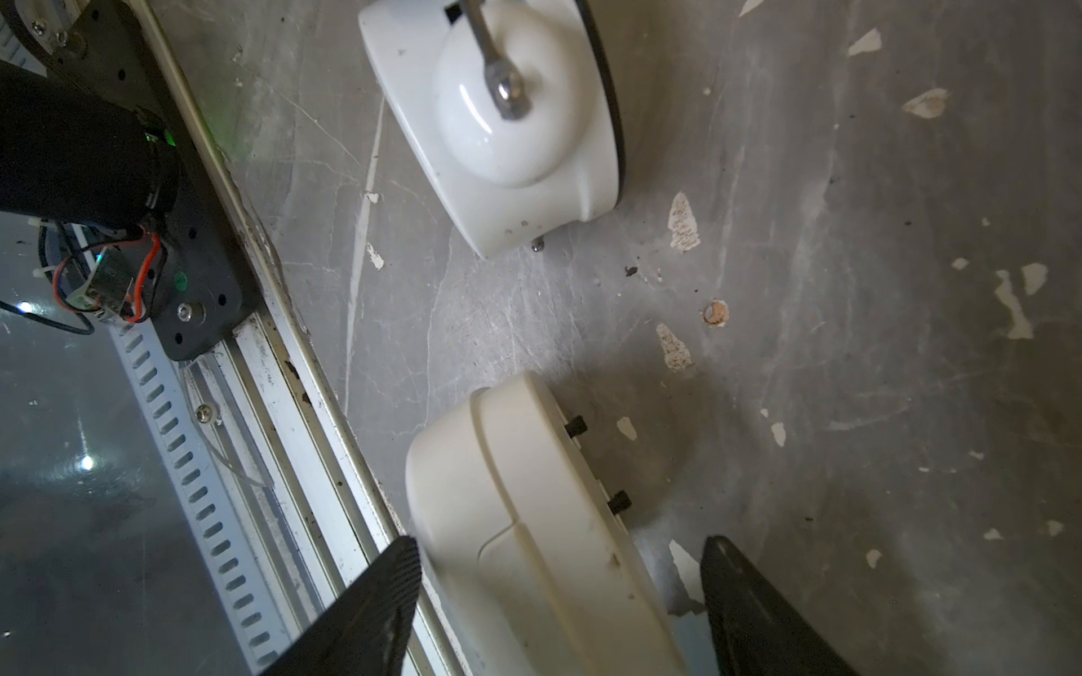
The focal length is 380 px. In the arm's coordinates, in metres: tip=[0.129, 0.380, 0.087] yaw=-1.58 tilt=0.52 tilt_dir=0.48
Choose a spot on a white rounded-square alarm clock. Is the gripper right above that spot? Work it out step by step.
White rounded-square alarm clock: at (527, 526)
Spot straight below the gripper: (554, 557)
Gap right in the image ≈ -0.003 m
Gap up in the image ≈ 0.012 m
Image right, in the arm's axes = (cos(yaw), sin(yaw)) = (cos(-1.58), sin(-1.58)) = (-0.009, -1.000)
Image up, in the arm's axes = (-sin(yaw), cos(yaw)) = (1.000, -0.009)
Move = gap right × image right + gap up × image up = -0.003 × (-0.009, -1.000) + 0.012 × (1.000, -0.009) = (0.012, 0.003) m
New position = tip + move = (0.129, 0.380) + (0.012, 0.003) = (0.141, 0.383) m
Distance to move = √(0.012² + 0.003²) = 0.012 m
Lined up (within 0.02 m)? 0.012 < 0.02, so yes
